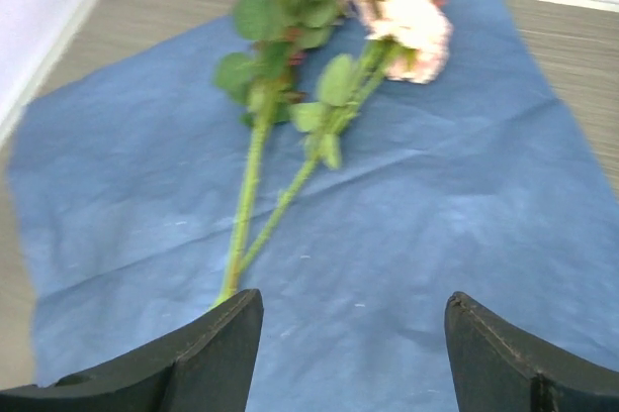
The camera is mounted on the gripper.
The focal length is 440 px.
**Question:** If this image were displayed normally, would the part of the blue paper at (466, 204) show up on the right or left half?
(a) left (b) right
**Answer:** (b)

**Question:** To come at the green stem at (264, 121) from its side facing the gripper, should you approach it from its left or right, in the camera's view?
(a) left (b) right
**Answer:** (b)

